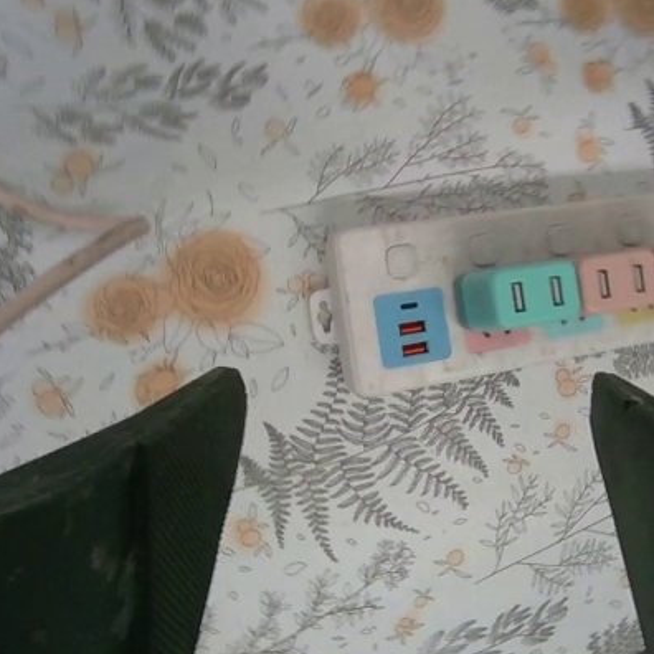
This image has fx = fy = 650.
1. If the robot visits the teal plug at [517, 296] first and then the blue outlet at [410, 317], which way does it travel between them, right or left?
left
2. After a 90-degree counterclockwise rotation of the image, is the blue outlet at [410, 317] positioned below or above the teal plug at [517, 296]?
below
